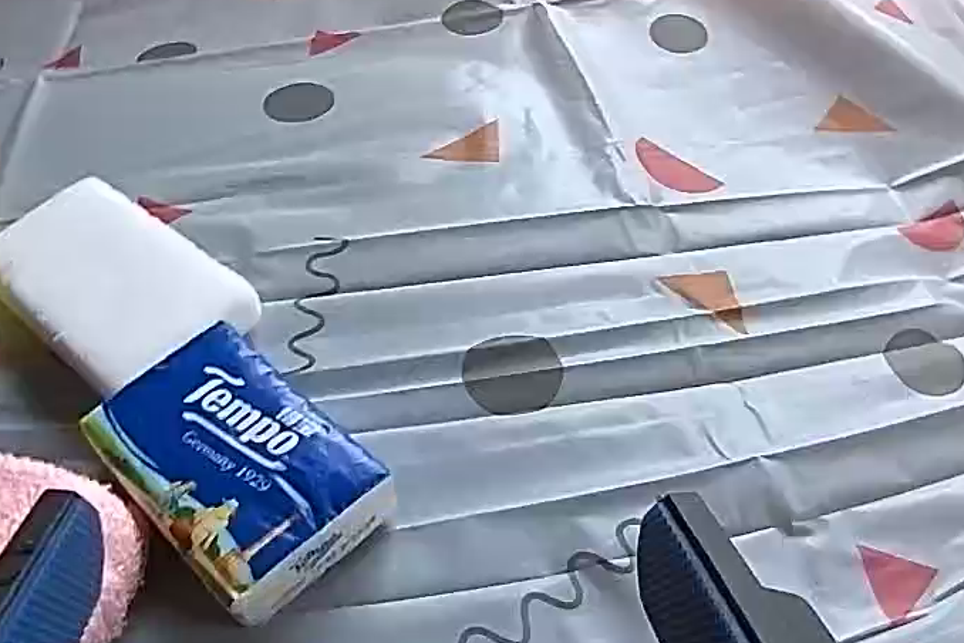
To grasp the blue tissue pack, what opening width is needed in centimetres? Use a full sentence.
The true width of the blue tissue pack is 5.2cm.

